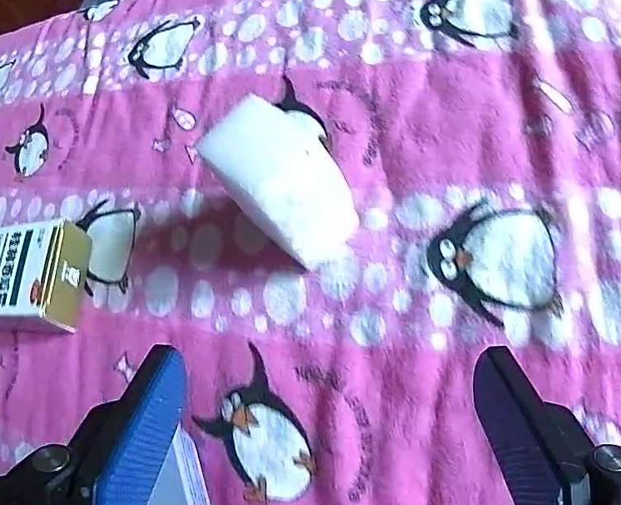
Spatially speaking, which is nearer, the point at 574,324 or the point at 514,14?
the point at 574,324

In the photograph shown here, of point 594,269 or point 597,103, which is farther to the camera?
point 597,103

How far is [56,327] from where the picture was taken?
23.0 cm

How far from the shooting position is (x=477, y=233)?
19.2 cm

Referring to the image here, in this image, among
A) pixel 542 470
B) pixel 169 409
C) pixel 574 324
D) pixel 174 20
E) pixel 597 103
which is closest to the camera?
pixel 542 470

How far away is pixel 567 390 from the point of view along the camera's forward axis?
0.517ft

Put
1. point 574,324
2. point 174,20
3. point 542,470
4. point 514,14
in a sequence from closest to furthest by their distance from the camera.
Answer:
1. point 542,470
2. point 574,324
3. point 514,14
4. point 174,20

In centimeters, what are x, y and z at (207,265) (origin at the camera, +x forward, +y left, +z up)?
(22.7, 4.6, -0.6)

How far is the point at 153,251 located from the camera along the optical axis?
0.784ft

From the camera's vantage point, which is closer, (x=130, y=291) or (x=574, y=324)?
(x=574, y=324)

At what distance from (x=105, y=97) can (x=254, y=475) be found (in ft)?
0.788

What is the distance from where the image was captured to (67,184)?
27.9cm

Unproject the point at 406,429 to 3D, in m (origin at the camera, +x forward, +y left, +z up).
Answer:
(0.173, -0.034, -0.063)

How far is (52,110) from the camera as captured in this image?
1.029ft

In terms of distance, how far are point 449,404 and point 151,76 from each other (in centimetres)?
24.8

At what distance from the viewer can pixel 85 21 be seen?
350 millimetres

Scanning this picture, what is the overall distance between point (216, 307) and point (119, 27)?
237mm

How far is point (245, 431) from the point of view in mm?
190

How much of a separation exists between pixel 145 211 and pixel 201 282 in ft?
0.180

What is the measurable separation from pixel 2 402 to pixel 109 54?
23.3 cm

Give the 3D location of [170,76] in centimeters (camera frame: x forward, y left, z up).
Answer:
(28.5, 8.4, 10.3)

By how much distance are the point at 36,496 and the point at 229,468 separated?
127 mm

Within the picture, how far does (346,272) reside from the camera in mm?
204
